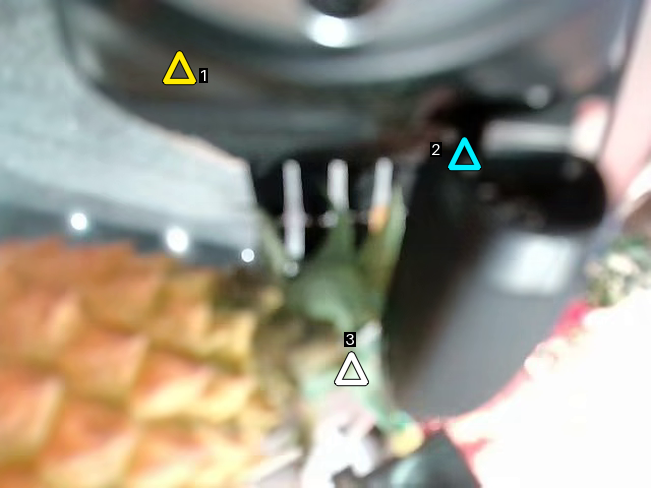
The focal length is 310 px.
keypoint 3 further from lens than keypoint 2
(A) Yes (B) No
A
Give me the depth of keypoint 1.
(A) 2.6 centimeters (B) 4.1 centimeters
B
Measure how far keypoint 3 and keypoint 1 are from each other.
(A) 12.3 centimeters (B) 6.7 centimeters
B
